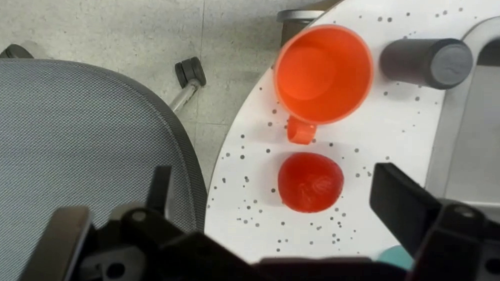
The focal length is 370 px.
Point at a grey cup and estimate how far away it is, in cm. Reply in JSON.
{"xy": [427, 62], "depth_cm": 20.0}
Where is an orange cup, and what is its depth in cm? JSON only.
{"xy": [322, 73], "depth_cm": 25.3}
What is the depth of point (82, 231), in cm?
10.4
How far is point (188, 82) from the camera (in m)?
0.745
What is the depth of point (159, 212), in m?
0.123
